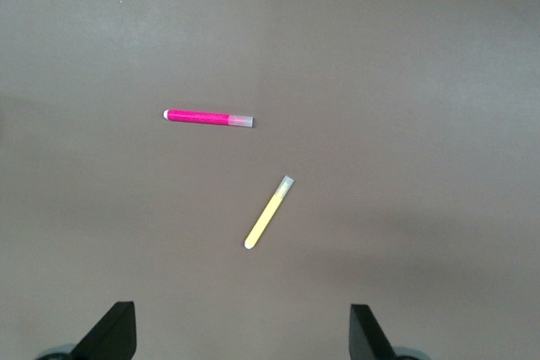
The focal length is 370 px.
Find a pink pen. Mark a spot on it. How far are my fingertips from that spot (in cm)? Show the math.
Where the fingertips would meet: at (246, 312), depth ≈ 16.4 cm
Pink pen: at (172, 114), depth ≈ 55.0 cm
Forward = object depth - fingertip depth = 55.0 - 16.4 = 38.6 cm
Right of the fingertips ≈ -13.7 cm
Down from the fingertips ≈ -15.8 cm
Straight-line distance = √(forward² + right² + down²) = √(38.6² + (-13.7)² + (-15.8)²) = 43.9 cm
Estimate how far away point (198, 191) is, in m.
0.577
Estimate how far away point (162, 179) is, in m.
0.574
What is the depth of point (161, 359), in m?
0.637
